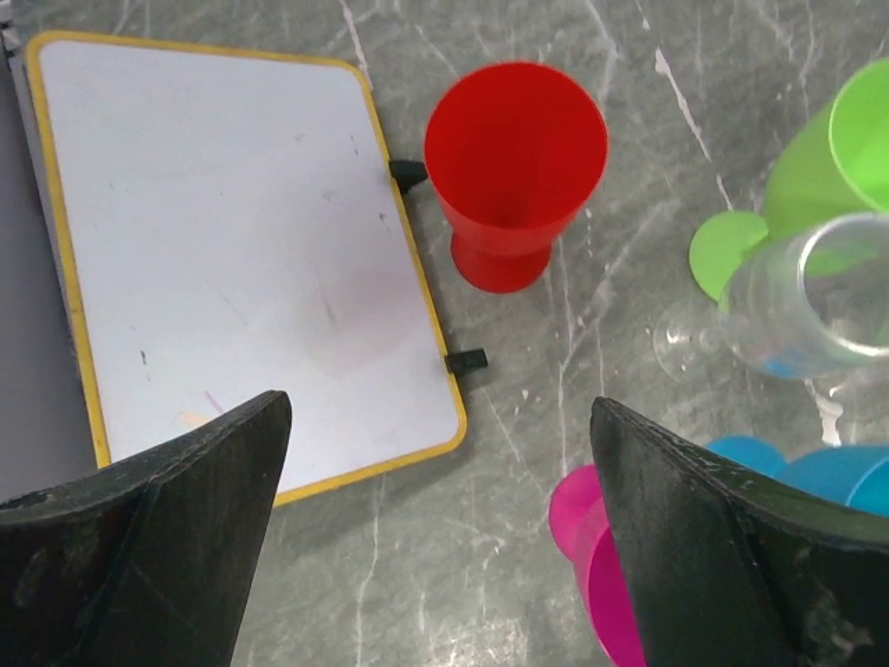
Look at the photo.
> Is the whiteboard at [238, 266] leftward or rightward of the gripper? Answer in a sentence.
The lateral correction needed for the whiteboard at [238, 266] is to the left.
> Along the approach direction, how far must the gripper still advance to reach the whiteboard at [238, 266]? Answer in a sentence.
Moving straight along its axis, the tool tip reaches the level of the whiteboard at [238, 266] after 160 millimetres.
